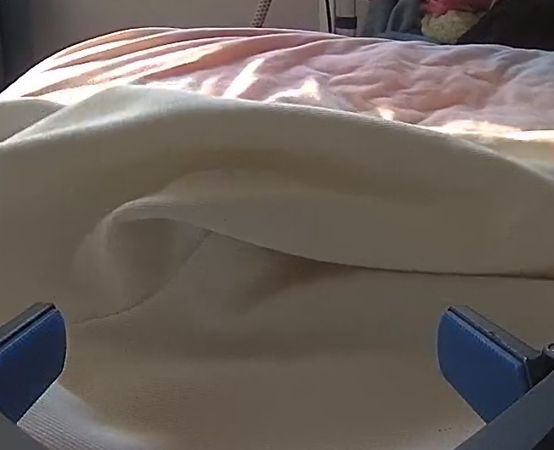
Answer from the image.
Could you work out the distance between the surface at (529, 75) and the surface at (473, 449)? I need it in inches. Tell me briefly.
Taking depth into account, the surface at (529, 75) and the surface at (473, 449) are 25.4 in apart.
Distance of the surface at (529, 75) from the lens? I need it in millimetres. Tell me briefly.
Seen from the camera, the surface at (529, 75) lies at a depth of 637 mm.
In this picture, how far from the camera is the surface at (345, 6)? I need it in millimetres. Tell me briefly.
Looking through the camera, the surface at (345, 6) is about 1365 mm away.
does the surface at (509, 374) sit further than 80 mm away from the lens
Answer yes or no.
yes
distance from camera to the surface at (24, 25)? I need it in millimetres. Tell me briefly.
The camera sees the surface at (24, 25) at a depth of 1747 mm.
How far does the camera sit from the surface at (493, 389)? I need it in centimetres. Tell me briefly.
The surface at (493, 389) appears at a camera distance of 11.4 cm.
